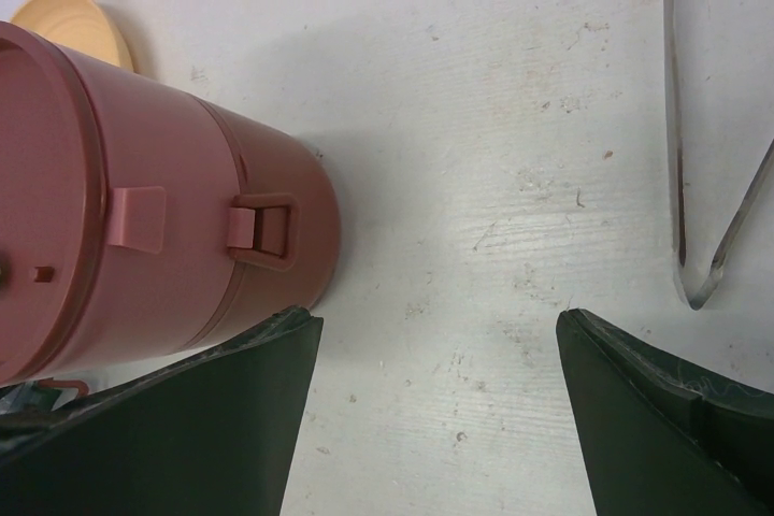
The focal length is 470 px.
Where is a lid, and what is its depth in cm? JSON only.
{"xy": [47, 161], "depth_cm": 17.7}
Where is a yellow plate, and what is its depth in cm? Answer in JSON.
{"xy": [70, 22], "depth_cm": 41.4}
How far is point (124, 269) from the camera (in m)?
0.170
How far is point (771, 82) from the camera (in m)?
0.226
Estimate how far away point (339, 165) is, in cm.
31.9
